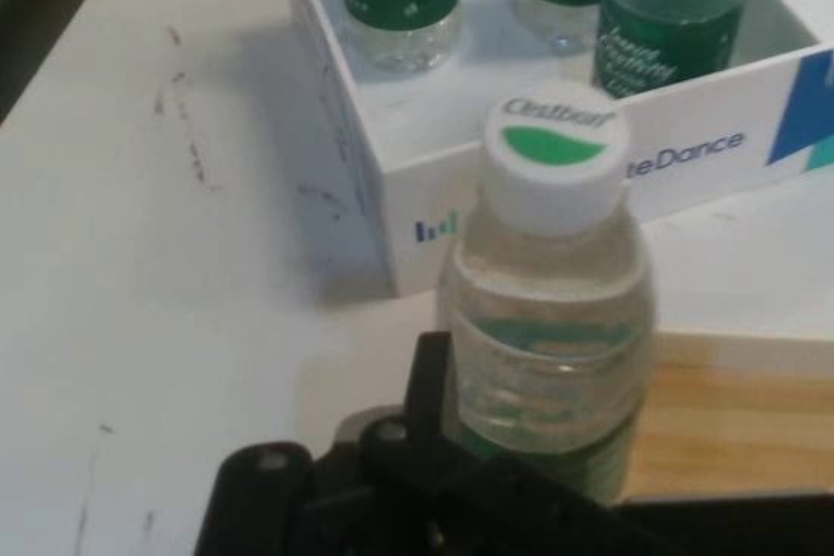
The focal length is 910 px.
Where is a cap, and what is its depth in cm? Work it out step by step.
Position in the image: (557, 138)
Endpoints: (552, 237), (560, 83)
Size in the image = sqrt((560 - 552)^2 + (237 - 83)^2) = 154 px
Real size ≈ 3.4 cm
Depth = focal length * real size / size in the image = 910 * 3.4 / 154 = 20.1 cm
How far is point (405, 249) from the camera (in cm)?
37.2
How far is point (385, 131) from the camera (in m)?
0.457
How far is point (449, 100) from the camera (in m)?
0.471
